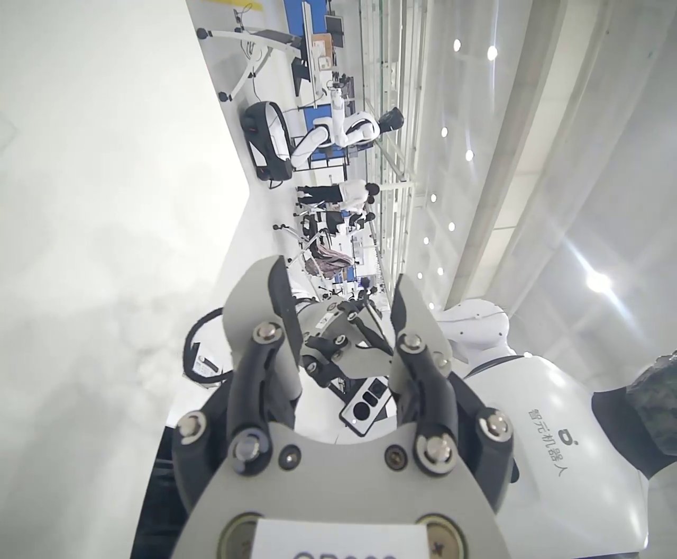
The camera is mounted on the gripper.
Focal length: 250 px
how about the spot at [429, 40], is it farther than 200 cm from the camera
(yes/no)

yes

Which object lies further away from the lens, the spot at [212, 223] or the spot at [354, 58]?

the spot at [354, 58]

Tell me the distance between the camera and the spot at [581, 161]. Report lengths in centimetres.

It's roughly 241 cm from the lens.

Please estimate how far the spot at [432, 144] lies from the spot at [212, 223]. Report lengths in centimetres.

My estimate is 605 cm.

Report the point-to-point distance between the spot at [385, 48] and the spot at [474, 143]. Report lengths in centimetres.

About 293 cm apart.

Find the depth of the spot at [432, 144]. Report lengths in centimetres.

About 535 cm from the camera.

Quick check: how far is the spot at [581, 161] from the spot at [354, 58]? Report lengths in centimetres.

Around 484 cm.

